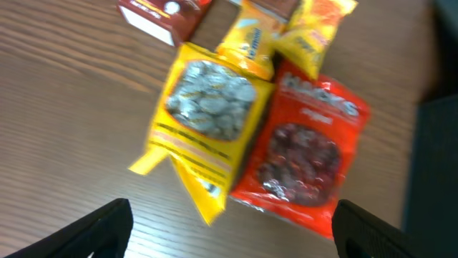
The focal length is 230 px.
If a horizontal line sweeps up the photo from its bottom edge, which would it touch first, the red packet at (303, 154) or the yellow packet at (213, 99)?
The red packet
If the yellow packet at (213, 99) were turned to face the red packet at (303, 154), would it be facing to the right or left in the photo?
Right
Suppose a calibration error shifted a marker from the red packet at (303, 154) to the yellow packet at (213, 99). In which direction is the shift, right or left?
Left
